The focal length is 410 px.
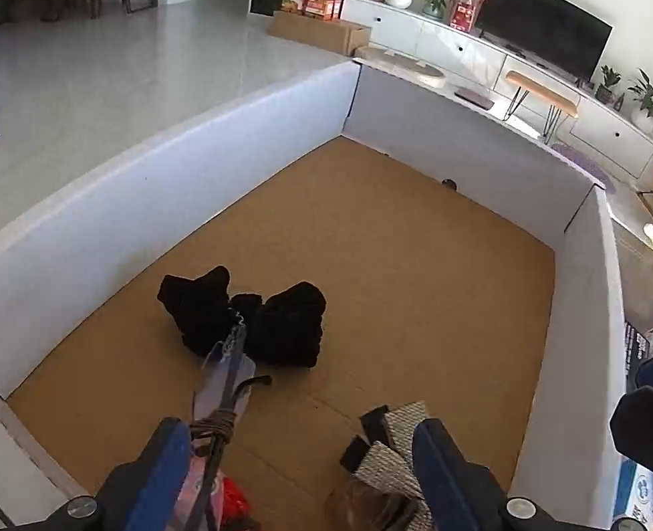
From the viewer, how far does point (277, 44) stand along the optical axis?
2.656 m

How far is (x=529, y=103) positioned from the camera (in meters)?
2.400

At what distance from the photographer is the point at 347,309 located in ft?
0.984

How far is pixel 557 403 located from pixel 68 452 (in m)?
0.299

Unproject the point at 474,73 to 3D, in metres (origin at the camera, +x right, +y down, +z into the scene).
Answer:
(1.043, -1.374, 2.563)

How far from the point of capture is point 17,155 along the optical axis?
137.1 cm

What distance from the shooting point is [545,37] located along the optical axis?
2.266 m

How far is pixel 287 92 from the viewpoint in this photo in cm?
34.0

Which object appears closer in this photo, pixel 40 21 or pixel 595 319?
pixel 595 319

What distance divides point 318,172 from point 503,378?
26.4 cm

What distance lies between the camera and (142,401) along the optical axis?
212 mm

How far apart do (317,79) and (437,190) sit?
0.177 meters

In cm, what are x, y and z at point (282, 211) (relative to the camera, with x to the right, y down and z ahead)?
(-3.8, -4.8, 36.3)

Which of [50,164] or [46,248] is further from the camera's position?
[50,164]

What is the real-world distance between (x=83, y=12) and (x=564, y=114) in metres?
4.463

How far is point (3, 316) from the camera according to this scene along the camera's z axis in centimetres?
17.2
